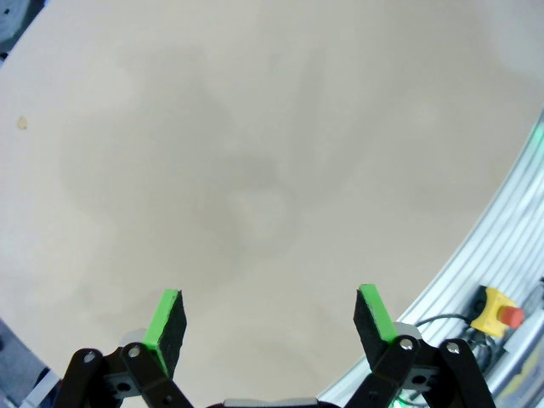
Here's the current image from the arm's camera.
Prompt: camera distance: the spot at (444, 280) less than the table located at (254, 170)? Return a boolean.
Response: false

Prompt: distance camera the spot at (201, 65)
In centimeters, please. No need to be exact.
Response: around 28 cm

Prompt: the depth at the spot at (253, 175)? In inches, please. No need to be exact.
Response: around 12 in

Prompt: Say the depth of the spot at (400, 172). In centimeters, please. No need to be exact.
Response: around 31 cm

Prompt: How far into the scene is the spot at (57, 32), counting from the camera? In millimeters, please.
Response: around 263 mm

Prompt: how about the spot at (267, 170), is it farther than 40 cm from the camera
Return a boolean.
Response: false

